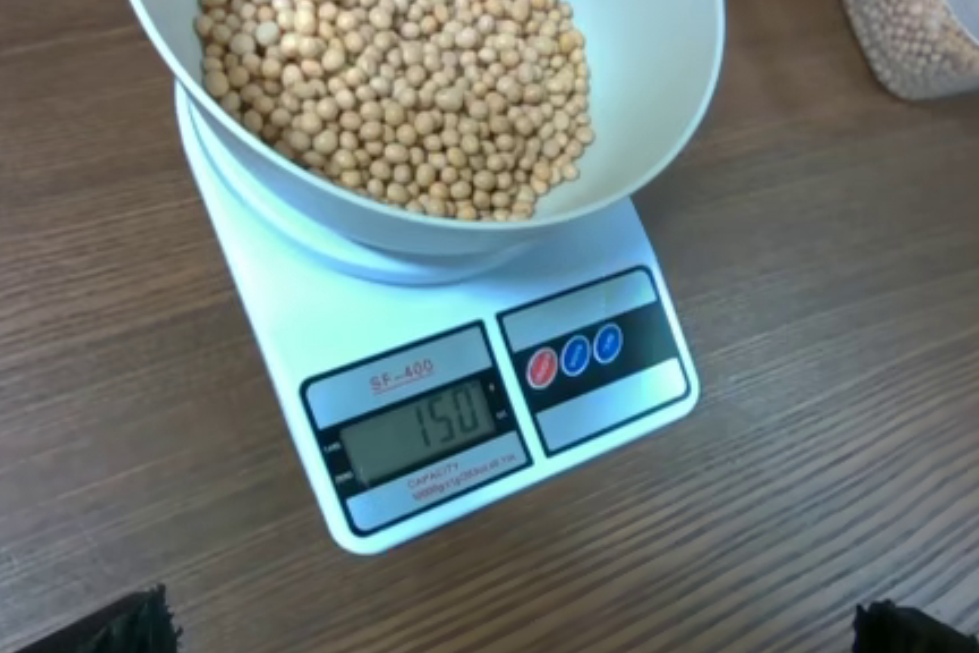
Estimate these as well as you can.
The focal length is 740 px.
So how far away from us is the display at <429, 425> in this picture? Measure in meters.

0.255 meters

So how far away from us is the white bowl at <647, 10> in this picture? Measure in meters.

0.249 meters

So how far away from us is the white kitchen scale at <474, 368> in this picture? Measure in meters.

0.263 meters

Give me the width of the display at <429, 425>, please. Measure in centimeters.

2.0 centimeters

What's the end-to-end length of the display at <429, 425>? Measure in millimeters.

51 millimeters

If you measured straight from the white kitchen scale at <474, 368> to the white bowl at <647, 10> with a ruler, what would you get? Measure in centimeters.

13.6 centimeters

